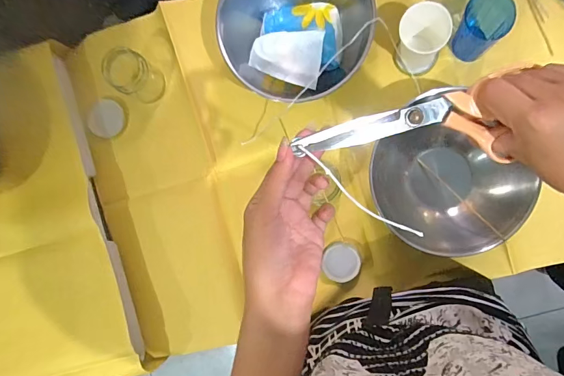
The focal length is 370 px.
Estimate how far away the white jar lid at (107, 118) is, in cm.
68.1
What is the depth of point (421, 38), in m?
0.55
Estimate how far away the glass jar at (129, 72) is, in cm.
64.1
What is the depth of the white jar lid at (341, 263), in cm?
65.0
